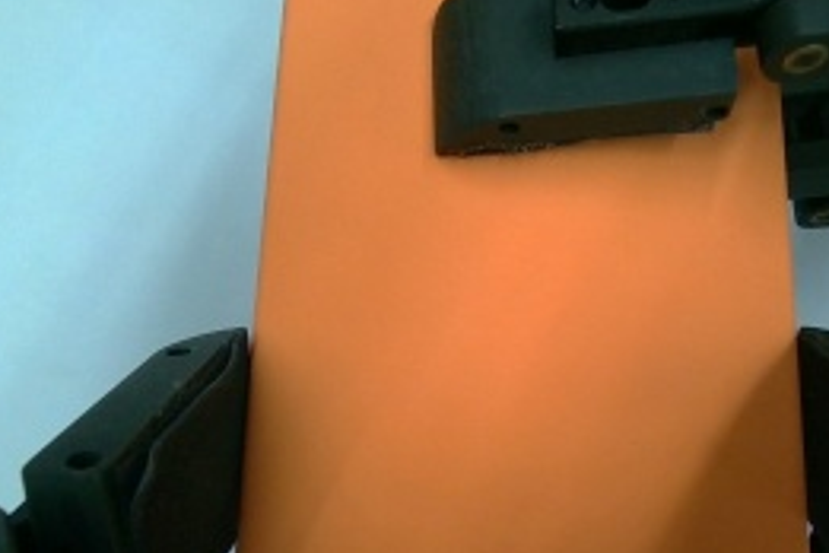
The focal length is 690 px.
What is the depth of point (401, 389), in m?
0.087
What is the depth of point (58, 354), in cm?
19.6
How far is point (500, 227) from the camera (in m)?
0.091
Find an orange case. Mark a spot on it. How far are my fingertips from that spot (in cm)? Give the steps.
Where the fingertips would meet: at (538, 381), depth: about 11.2 cm
Orange case: at (519, 541), depth: about 8.3 cm
Forward = object depth - fingertip depth = 8.3 - 11.2 = -2.9 cm
Right of the fingertips: about -0.5 cm
Down from the fingertips: about 1.9 cm
Total distance = sqrt(forward^2 + right^2 + down^2) = sqrt((-2.9)^2 + (-0.5)^2 + 1.9^2) = 3.5 cm
